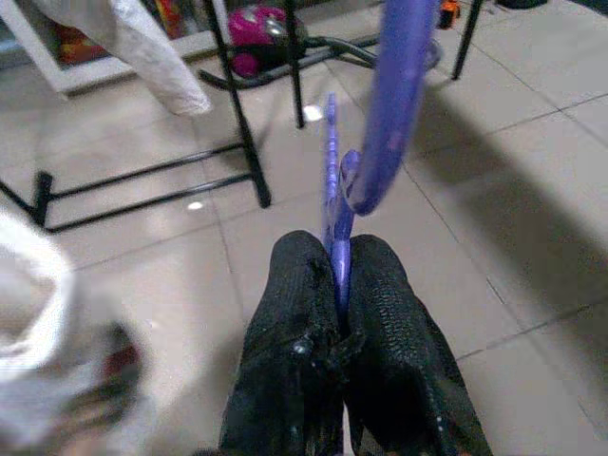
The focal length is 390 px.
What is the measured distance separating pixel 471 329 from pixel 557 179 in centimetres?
45.0

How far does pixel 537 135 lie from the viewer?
100.1 cm

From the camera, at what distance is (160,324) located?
2.811ft

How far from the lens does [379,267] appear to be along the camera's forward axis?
7.6 centimetres

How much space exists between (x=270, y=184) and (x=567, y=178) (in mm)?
736

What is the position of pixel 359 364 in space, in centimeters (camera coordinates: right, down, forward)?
(0.9, 2.2, 6.2)

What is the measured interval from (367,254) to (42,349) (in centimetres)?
28.8

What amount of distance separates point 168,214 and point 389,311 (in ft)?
3.46

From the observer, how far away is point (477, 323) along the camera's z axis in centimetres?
76.1

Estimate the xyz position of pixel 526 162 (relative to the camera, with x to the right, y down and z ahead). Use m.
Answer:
(0.566, -0.156, 0.956)

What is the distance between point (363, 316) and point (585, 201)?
1031 millimetres

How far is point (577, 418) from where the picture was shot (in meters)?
0.64

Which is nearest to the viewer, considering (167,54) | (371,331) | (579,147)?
(371,331)

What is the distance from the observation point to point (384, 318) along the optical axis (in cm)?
6.4

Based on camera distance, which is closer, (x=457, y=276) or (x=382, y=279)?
(x=382, y=279)

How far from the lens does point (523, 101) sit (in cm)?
108.1

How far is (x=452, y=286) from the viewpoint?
81.4 cm

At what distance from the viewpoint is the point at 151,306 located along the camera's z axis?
0.89 meters

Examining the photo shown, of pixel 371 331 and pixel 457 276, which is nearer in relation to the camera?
pixel 371 331

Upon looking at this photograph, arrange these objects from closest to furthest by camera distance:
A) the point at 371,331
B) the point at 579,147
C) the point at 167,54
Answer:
the point at 371,331, the point at 167,54, the point at 579,147

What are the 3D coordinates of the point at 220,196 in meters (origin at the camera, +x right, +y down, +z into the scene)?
(-0.220, -0.078, 1.051)

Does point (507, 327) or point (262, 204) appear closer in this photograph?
point (507, 327)

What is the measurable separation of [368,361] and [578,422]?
2.611 feet
